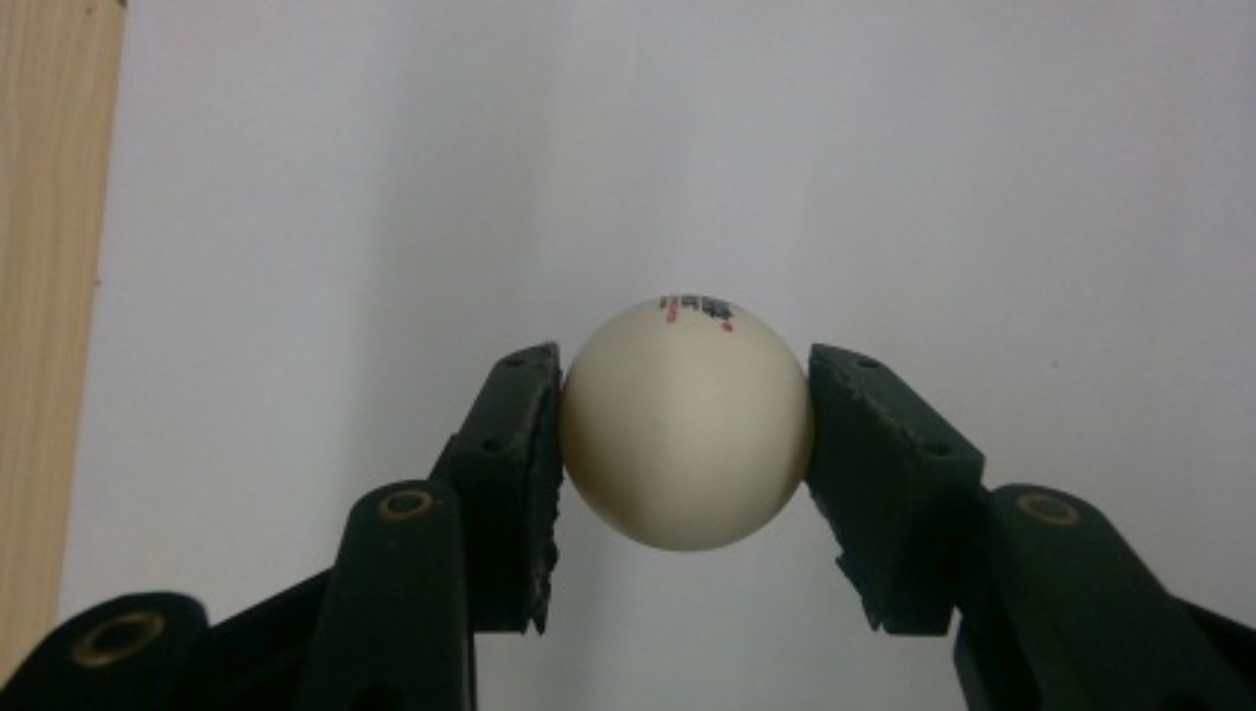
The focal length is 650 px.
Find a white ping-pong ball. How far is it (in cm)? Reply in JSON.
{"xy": [685, 428], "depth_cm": 7.6}
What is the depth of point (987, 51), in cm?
21.6
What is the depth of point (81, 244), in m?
0.293
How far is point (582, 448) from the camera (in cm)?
8.4
